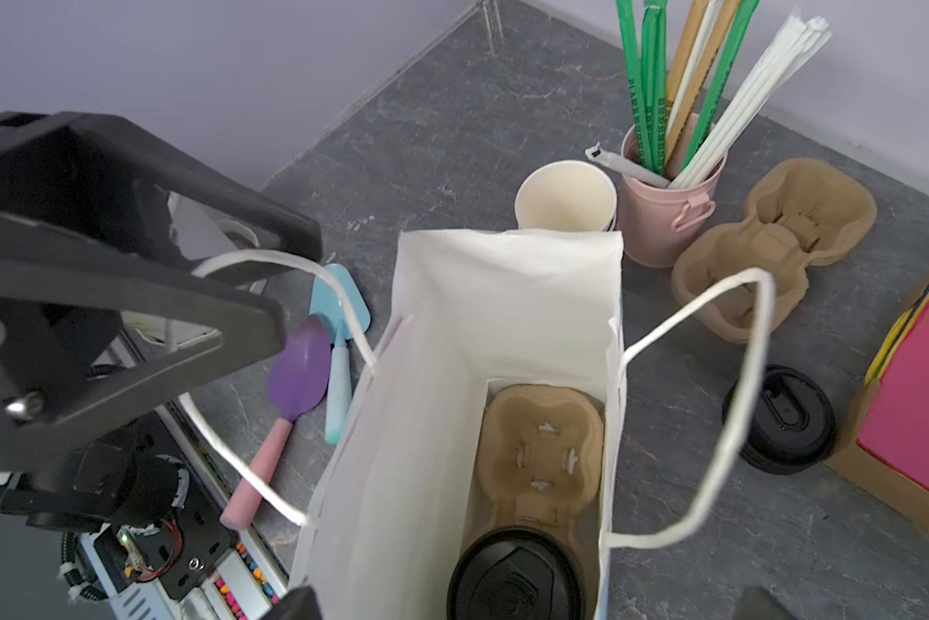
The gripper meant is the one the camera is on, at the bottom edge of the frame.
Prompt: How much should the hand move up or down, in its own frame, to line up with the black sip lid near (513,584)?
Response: 0.178 m down.

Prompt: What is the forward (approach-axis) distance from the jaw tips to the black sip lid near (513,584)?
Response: 0.145 m.

